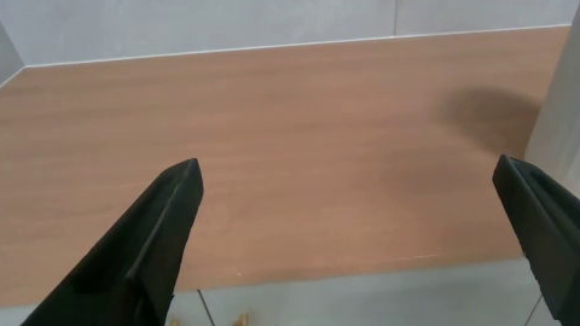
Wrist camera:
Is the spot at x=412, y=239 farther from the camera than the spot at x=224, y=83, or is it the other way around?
Between the spot at x=412, y=239 and the spot at x=224, y=83, the one lying at greater depth is the spot at x=224, y=83.
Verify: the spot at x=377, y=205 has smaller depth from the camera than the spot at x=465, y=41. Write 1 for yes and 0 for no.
1
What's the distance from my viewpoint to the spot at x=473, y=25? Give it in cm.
The spot at x=473, y=25 lies at roughly 82.5 centimetres from the camera.
